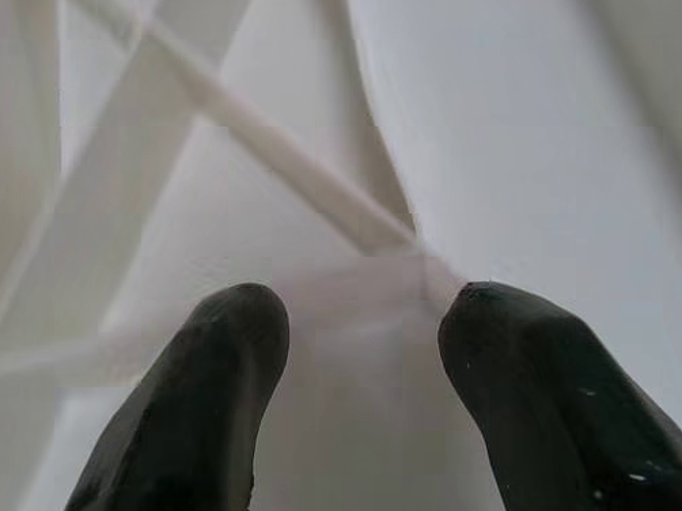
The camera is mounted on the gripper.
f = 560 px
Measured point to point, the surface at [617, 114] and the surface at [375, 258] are 2.7 in apart.
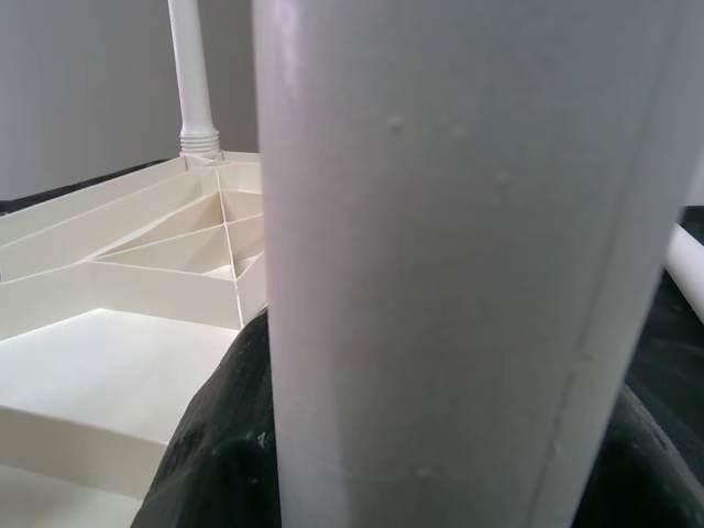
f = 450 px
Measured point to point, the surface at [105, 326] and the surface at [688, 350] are 12.8 in apart.
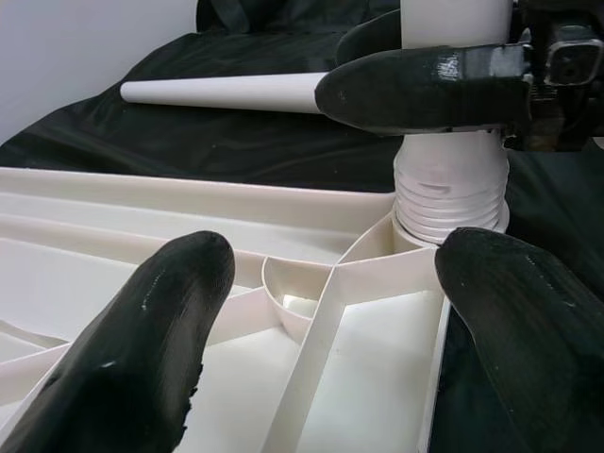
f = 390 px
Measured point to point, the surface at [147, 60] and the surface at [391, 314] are 22.6 in apart.
